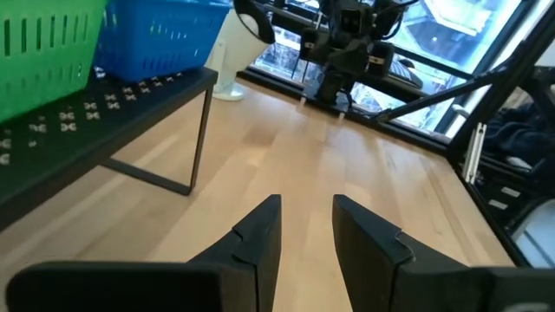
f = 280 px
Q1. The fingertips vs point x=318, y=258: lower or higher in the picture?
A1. In the picture, the fingertips appear higher than point x=318, y=258.

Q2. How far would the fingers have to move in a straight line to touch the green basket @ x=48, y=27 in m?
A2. 0.133 m away.

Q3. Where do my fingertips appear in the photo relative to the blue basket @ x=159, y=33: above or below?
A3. The fingertips appear below the blue basket @ x=159, y=33 in the photo.

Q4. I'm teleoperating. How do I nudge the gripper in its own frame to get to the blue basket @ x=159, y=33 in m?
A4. I'd say 0.089 m left, 0.070 m up and 0.101 m forward.

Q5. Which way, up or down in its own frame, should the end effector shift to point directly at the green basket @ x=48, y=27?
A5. For pointing at the green basket @ x=48, y=27, the required vertical shift in the gripper's frame is up.

